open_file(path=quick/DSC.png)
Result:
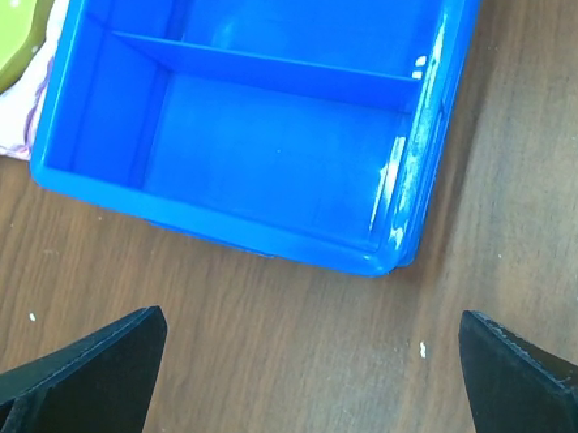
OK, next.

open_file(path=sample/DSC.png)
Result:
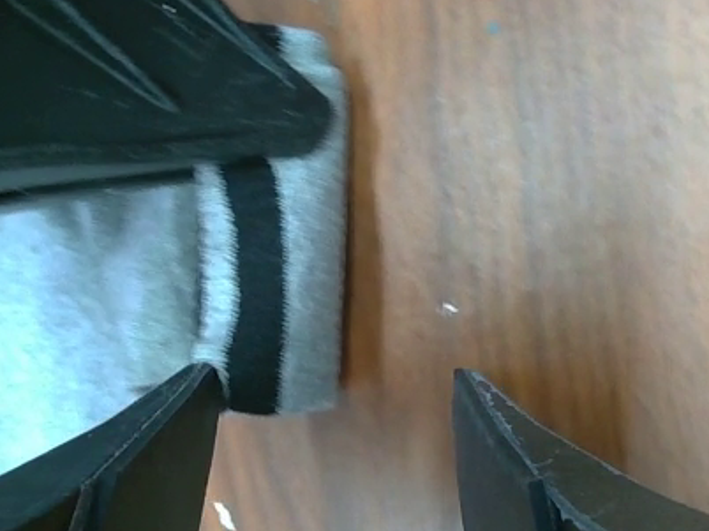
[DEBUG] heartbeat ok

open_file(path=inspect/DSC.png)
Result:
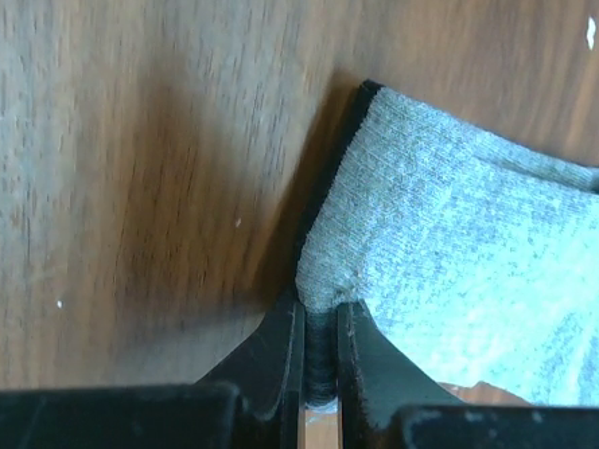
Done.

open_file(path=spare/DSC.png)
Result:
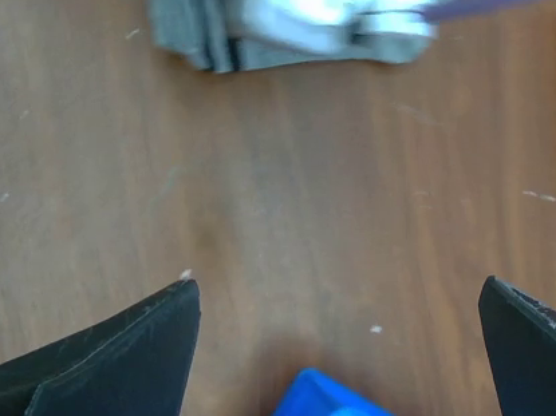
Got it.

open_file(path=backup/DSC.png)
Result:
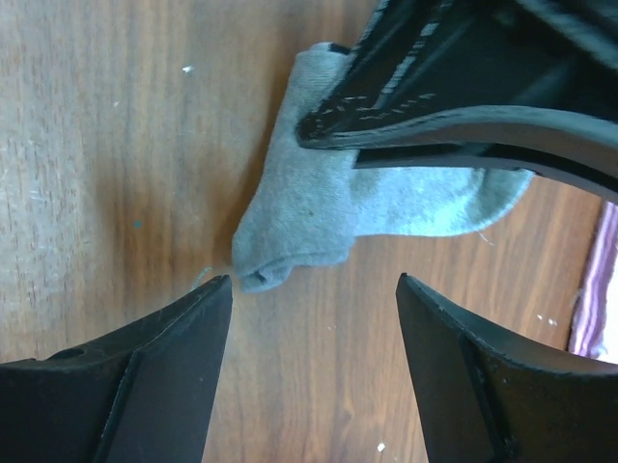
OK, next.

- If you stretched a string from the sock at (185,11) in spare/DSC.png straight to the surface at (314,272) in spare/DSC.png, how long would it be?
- It's about 18.4 cm.
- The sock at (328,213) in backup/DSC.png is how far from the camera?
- Maybe 14.6 cm.
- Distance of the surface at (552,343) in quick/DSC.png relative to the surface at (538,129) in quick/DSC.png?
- Around 11.6 cm.
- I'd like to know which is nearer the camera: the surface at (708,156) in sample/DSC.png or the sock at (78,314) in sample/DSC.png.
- The closer one is the surface at (708,156) in sample/DSC.png.
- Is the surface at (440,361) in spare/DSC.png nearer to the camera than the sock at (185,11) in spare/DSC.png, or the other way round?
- The sock at (185,11) in spare/DSC.png is the nearer one.
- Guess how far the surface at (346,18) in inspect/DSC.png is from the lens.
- About 13.0 cm.
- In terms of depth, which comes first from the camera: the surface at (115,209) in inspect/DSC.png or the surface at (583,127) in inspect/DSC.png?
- The surface at (115,209) in inspect/DSC.png is closer.
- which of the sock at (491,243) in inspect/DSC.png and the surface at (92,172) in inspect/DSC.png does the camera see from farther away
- My answer is the sock at (491,243) in inspect/DSC.png.
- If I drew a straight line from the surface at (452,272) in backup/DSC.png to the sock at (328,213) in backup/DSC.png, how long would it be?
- Somewhere around 13.4 cm.
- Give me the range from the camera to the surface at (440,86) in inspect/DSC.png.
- 14.5 cm from the camera.
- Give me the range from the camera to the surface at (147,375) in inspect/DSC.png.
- Somewhere near 14.8 cm.
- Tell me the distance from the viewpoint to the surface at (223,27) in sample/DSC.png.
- Depth: 14.1 cm.
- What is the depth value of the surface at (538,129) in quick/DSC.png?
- It's about 26.8 cm away.
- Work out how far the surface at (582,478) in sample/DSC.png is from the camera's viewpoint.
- About 8.6 cm from the camera.
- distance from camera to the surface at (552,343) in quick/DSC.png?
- About 25.5 cm from the camera.
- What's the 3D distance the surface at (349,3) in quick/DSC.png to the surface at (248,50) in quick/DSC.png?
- Roughly 6.9 cm.
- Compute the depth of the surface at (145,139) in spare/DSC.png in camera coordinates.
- I'd estimate 34.1 cm.
